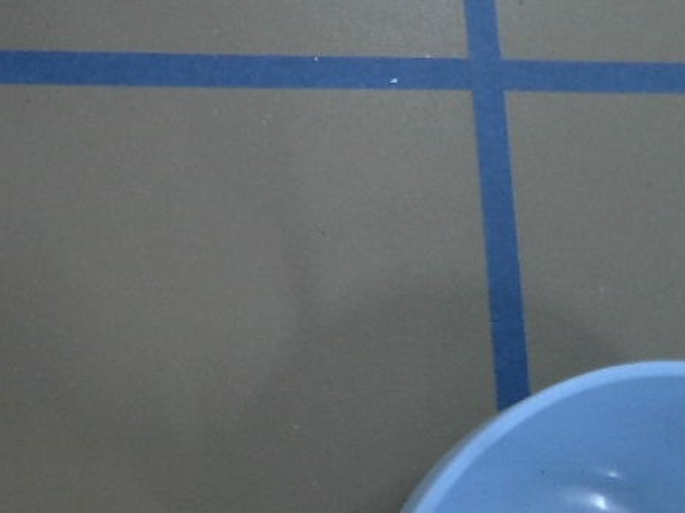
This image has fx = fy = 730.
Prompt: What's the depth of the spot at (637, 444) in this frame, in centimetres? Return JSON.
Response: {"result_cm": 18.3}

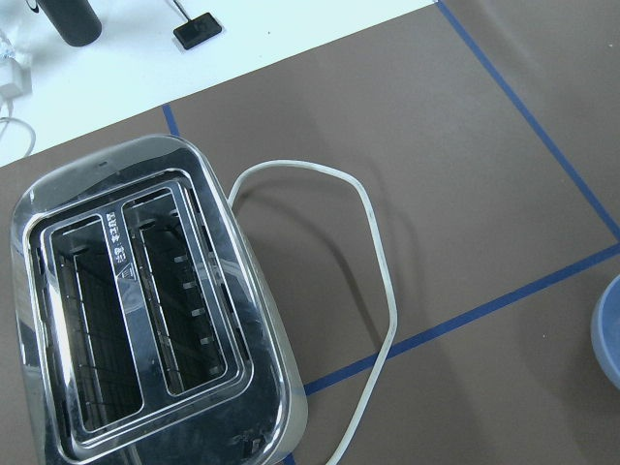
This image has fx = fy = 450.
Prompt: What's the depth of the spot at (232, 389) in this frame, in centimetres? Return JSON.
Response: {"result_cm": 26.4}

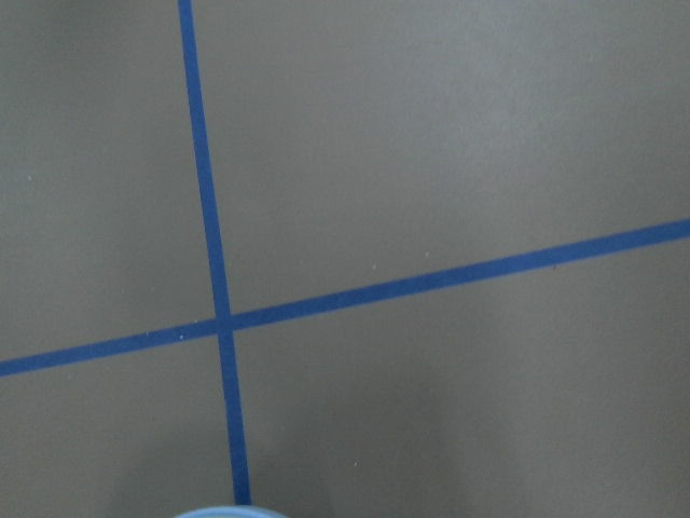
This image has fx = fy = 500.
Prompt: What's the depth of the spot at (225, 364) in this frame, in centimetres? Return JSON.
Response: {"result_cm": 30.4}

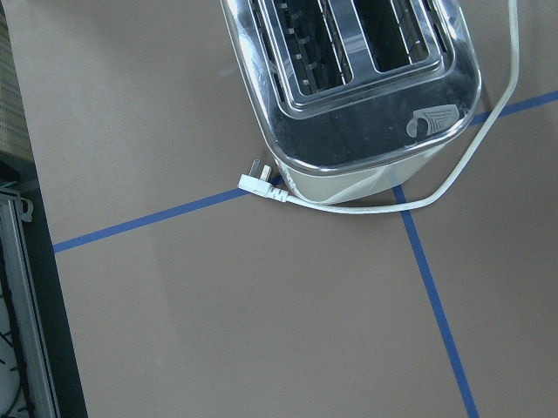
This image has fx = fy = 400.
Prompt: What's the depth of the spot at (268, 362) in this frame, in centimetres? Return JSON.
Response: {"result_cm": 42.8}

